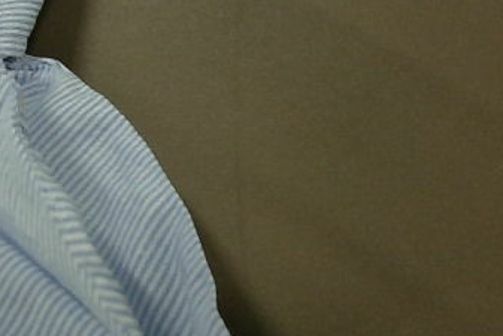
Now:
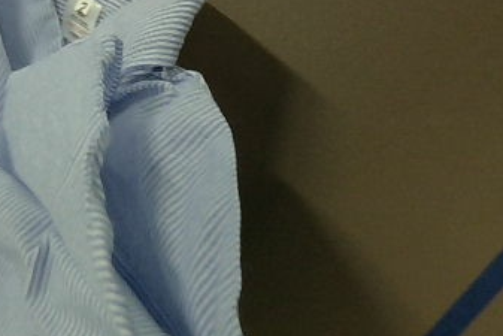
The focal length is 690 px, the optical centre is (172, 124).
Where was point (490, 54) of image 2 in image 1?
out of view
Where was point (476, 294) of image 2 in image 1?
out of view
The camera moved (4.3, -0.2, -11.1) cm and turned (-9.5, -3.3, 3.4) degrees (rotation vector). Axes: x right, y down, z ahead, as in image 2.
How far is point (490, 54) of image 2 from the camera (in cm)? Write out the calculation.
Match in image 1: out of view, so can't triangulate
Estimated depth ≈ 28.6 cm
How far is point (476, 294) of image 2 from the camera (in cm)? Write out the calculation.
Match in image 1: out of view, so can't triangulate
Estimated depth ≈ 28.1 cm
